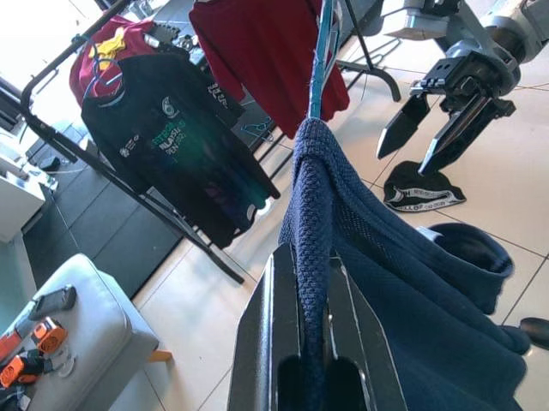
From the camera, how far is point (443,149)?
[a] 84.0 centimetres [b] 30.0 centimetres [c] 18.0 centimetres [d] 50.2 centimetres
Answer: b
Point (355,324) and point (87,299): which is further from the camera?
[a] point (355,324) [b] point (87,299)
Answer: b
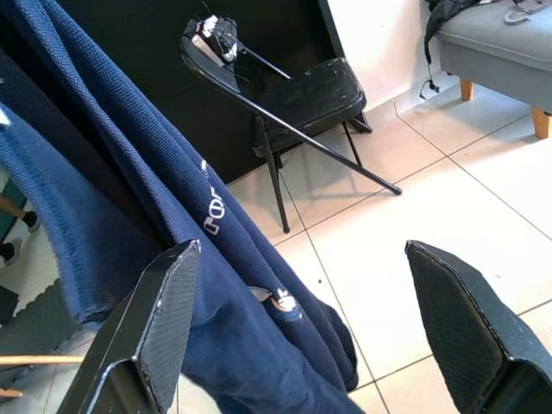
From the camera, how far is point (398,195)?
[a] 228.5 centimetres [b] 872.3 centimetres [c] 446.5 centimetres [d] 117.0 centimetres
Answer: d
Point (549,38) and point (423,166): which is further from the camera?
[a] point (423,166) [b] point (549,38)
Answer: a
